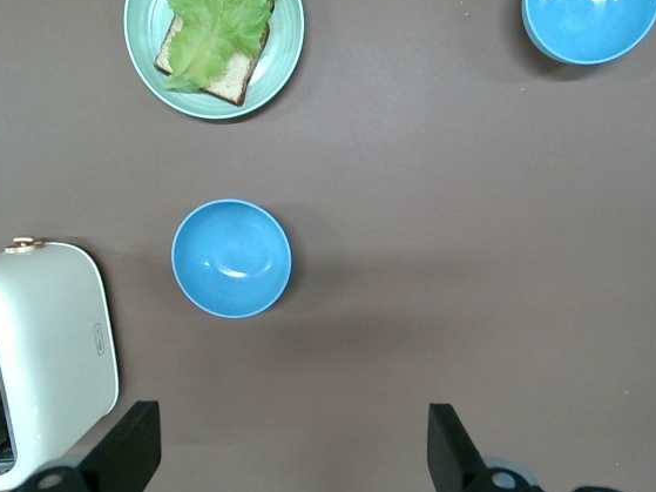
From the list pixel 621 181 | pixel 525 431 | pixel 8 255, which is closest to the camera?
pixel 8 255

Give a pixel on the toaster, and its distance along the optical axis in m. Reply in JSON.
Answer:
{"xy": [27, 365], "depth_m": 0.420}

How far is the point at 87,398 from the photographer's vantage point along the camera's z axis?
0.51m

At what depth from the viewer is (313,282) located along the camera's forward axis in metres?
0.56

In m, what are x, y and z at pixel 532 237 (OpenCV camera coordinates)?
(0.243, -0.010, 0.542)

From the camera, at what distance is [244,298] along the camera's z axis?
0.53 meters

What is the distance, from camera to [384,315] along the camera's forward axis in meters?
0.56

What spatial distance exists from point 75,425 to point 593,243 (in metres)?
0.62

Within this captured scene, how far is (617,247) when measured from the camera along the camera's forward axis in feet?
1.77

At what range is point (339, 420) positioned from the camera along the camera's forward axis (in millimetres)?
592

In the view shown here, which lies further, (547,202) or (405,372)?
(405,372)

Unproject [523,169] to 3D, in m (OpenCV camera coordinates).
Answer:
(0.228, -0.089, 0.529)

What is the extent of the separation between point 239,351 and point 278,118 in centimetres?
29.4

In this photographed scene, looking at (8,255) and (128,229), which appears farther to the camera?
(128,229)

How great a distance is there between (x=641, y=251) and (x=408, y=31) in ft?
1.24

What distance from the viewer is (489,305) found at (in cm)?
55.8

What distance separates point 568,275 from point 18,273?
606mm

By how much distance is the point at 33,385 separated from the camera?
42.6cm

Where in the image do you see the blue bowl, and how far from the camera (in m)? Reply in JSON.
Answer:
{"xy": [230, 258], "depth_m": 0.547}
